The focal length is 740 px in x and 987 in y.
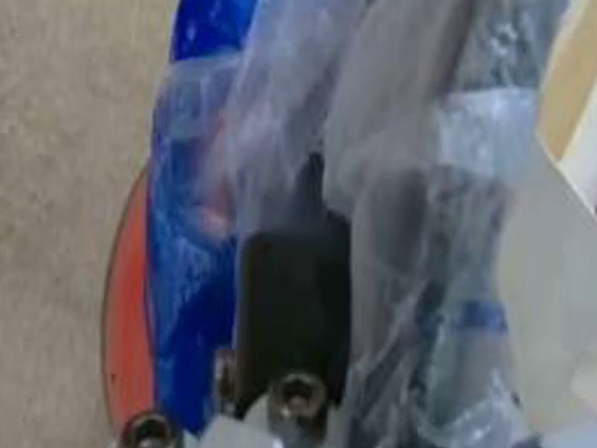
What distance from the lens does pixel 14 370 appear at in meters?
0.41

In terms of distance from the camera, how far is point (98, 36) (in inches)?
19.10

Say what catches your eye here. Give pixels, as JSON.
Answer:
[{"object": "red wall", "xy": [119, 325]}]

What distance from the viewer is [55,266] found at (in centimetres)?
43.5

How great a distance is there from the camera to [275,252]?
0.405 ft
